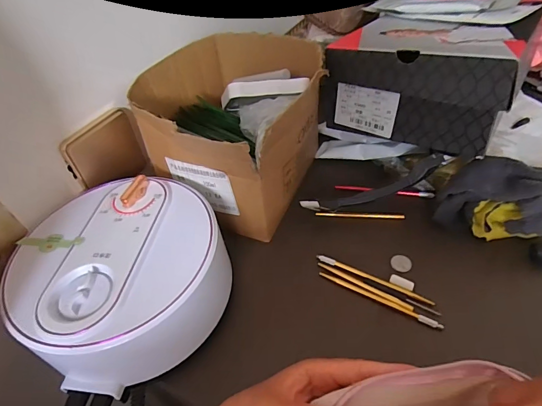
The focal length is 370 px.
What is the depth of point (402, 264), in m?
0.41
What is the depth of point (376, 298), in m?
0.39
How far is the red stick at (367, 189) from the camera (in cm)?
49.5
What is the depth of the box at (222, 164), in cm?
48.1
